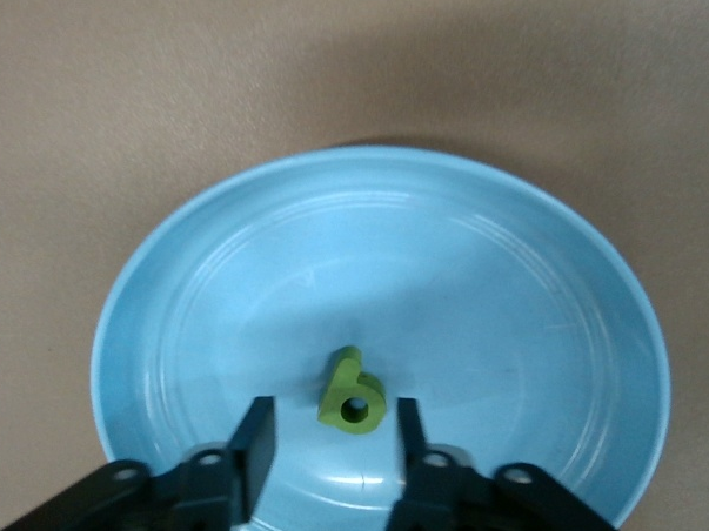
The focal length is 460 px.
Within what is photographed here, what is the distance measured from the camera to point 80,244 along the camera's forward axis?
0.17 meters

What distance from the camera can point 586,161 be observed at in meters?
0.15

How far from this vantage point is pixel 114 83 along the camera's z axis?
15.0 cm

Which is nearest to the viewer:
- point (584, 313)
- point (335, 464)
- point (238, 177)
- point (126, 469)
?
point (126, 469)

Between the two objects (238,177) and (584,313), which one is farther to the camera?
(584,313)

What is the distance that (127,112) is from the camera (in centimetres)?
15.3

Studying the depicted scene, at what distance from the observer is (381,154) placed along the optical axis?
12.3 centimetres

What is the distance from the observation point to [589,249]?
132mm

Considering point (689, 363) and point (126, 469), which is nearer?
point (126, 469)

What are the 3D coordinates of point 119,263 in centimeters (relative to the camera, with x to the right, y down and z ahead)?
(-8.8, -0.1, 17.2)

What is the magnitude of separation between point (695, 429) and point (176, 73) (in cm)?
23.6

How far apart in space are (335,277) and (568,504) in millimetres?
96

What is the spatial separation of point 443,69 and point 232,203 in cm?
7.8

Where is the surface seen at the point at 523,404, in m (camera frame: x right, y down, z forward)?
(0.065, 0.054, 0.174)

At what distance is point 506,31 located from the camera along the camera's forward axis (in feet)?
0.45

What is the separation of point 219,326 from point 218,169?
0.06 m

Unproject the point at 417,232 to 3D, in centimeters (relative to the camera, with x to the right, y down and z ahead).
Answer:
(2.1, -1.1, 15.3)

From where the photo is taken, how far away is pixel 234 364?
0.18m

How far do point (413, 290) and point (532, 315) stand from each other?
0.04 m

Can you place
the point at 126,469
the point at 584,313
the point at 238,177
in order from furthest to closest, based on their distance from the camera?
the point at 584,313
the point at 238,177
the point at 126,469

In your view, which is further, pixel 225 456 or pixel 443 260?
pixel 443 260

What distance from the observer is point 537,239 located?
0.466 feet

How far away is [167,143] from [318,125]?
0.171 feet
